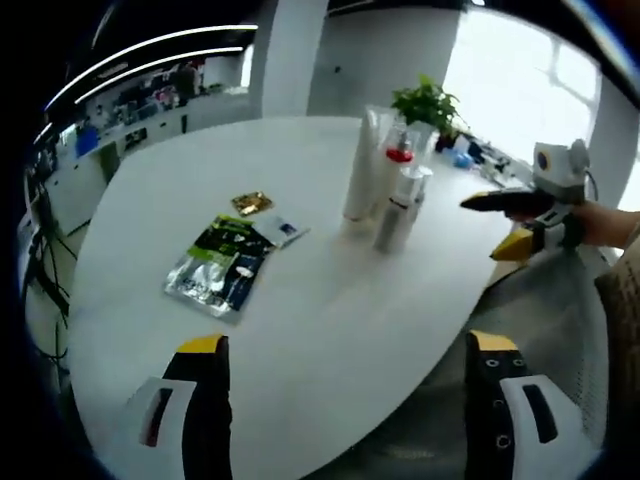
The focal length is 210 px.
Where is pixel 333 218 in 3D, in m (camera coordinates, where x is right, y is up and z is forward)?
(-0.011, 0.045, 0.343)

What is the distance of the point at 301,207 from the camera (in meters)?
0.35

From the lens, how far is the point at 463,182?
0.65 metres

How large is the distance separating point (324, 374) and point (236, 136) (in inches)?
31.09

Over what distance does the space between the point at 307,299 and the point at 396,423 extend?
0.530 feet

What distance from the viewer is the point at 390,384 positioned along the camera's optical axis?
0.17 m

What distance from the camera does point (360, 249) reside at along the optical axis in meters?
0.30

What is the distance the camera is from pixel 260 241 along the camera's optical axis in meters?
0.28

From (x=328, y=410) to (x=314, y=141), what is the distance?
72.0 centimetres

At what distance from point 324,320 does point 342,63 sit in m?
3.33

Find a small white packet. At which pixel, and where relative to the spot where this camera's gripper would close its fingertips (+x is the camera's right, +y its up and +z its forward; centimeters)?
[280, 230], offset (-8.3, 7.3, 17.3)

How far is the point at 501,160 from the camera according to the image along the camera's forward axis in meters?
1.06

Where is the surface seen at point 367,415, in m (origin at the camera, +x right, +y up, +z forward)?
(0.024, -0.150, 0.143)

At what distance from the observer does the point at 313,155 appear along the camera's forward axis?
0.55 metres

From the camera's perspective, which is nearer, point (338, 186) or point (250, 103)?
point (338, 186)

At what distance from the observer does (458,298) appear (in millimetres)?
258

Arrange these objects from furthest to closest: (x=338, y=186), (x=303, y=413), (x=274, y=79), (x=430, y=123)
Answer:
(x=274, y=79) > (x=430, y=123) > (x=338, y=186) > (x=303, y=413)

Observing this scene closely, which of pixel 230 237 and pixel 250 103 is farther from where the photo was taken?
pixel 250 103
